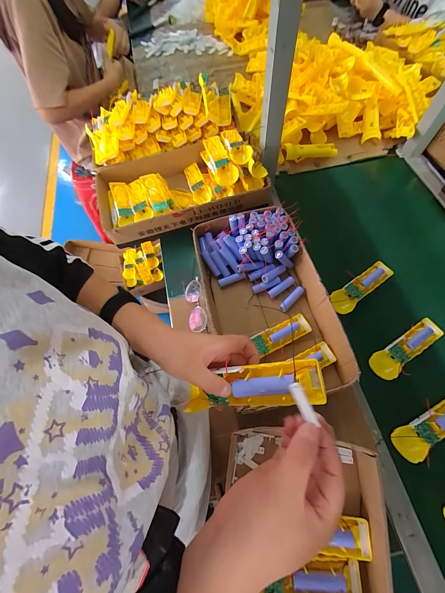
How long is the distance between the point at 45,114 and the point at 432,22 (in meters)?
1.279

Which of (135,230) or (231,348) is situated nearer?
(231,348)

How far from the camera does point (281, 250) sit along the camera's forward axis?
0.547 meters

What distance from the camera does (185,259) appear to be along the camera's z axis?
0.642 metres

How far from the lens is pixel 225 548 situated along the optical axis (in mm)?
171

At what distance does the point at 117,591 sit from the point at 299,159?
2.836ft

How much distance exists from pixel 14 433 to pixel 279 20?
0.602 meters

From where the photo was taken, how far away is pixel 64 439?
16.5 centimetres

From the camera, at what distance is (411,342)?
1.617 feet

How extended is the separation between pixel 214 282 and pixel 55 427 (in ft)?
1.503

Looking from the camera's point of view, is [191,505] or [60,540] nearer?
[60,540]

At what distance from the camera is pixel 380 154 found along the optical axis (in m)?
0.739

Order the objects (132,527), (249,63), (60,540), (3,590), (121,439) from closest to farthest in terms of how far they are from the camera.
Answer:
(3,590) < (60,540) < (132,527) < (121,439) < (249,63)

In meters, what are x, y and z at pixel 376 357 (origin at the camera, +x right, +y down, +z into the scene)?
(0.303, 0.119, 0.496)

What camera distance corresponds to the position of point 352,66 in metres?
0.734

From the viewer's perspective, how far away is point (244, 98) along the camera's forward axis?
841mm

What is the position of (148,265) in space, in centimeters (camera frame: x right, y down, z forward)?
(-31.0, -13.0, 106.1)

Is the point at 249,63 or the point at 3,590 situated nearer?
the point at 3,590

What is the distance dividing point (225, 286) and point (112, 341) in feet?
1.254

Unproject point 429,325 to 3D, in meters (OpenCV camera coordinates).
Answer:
(0.416, 0.057, 0.509)

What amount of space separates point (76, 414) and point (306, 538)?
6.93 inches

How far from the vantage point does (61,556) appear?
0.455 ft

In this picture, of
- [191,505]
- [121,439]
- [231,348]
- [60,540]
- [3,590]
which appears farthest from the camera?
[191,505]
